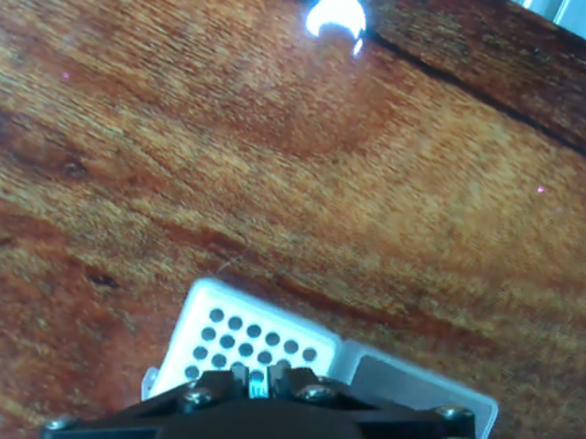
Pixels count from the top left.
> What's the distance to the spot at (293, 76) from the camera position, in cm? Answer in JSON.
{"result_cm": 37.8}
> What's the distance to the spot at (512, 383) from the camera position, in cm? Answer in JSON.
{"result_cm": 38.3}
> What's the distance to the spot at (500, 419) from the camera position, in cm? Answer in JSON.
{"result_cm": 38.2}
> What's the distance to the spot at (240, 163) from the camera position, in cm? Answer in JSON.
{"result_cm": 37.5}
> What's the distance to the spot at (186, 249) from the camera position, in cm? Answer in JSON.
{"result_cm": 37.1}
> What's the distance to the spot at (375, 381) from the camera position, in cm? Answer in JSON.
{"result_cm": 32.9}
